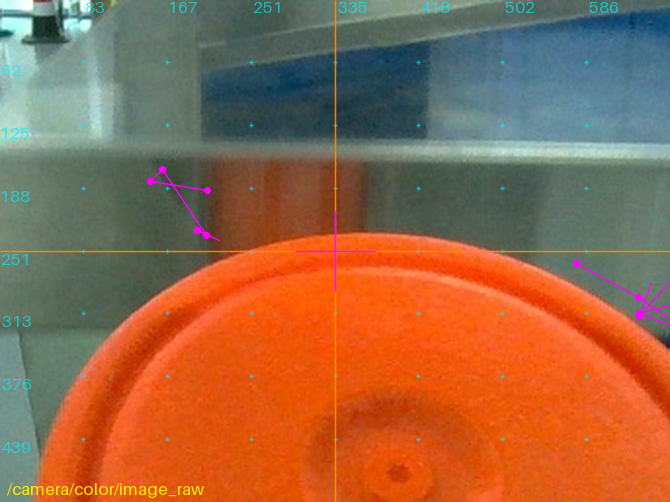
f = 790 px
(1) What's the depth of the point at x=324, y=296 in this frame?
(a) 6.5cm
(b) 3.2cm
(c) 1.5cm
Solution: a
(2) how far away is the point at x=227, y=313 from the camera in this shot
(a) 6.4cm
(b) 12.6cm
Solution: a
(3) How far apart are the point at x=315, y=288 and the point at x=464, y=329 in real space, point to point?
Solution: 1.3cm
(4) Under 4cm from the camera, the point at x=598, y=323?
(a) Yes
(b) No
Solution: b
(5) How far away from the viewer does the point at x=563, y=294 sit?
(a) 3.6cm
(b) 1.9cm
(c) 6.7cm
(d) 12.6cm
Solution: c
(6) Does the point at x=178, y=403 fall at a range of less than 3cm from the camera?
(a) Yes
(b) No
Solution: b
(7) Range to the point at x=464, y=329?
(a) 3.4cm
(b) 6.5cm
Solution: b
